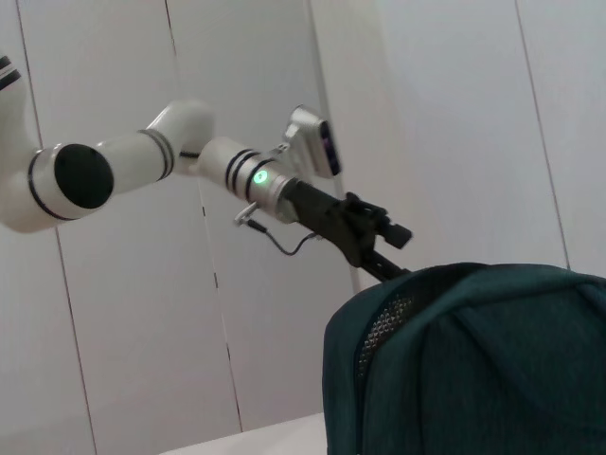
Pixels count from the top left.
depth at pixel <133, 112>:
1.38 m
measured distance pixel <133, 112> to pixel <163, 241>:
0.32 m
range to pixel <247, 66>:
1.43 m
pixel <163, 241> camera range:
1.38 m
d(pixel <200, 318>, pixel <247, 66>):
0.63 m
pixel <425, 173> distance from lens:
1.01 m
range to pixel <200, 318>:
1.39 m
